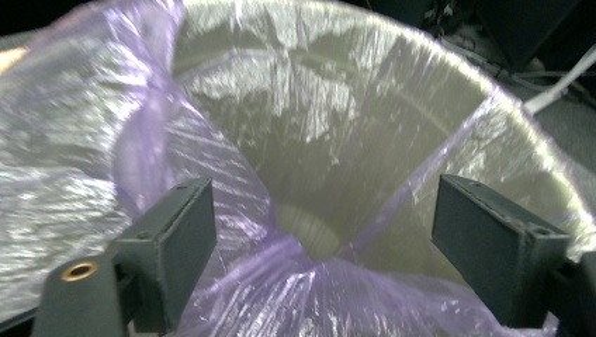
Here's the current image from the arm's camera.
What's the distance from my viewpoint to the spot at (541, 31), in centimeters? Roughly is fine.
131 centimeters
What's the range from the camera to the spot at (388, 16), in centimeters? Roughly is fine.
150 centimeters
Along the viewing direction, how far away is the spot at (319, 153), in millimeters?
170 millimeters
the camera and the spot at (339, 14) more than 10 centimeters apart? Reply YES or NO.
YES
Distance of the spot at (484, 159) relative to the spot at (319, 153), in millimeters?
79 millimeters
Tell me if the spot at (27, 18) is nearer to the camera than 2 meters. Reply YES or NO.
YES
